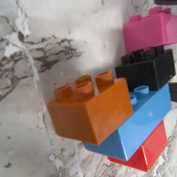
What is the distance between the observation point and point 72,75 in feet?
0.361

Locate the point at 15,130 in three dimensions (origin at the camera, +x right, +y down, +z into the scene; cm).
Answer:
(-3.5, 1.9, 8.5)

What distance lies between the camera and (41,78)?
0.314 feet

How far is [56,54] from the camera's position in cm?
10.3

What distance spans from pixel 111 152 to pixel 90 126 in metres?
0.029

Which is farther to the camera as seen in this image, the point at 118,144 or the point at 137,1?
the point at 137,1

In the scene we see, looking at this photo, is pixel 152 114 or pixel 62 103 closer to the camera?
pixel 62 103

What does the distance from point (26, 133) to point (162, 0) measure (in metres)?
0.108

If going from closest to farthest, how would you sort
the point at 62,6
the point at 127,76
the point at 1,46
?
the point at 1,46
the point at 62,6
the point at 127,76

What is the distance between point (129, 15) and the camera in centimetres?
15.4

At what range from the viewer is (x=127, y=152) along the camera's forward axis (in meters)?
0.092

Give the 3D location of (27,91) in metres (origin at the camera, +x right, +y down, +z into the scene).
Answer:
(-0.031, 0.002, 0.090)

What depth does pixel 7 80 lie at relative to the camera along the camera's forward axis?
0.084 m

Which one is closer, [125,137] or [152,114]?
[125,137]

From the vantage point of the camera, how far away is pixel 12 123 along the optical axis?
0.274ft

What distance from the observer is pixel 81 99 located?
0.269 ft

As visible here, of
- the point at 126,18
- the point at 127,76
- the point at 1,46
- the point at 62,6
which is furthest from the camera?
the point at 126,18

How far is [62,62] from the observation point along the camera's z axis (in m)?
0.106

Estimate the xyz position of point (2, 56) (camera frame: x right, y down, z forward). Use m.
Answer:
(-0.039, -0.013, 0.083)

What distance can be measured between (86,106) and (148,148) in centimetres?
5.8

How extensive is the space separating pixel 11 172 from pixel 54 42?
67 millimetres

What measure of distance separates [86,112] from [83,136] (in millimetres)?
13
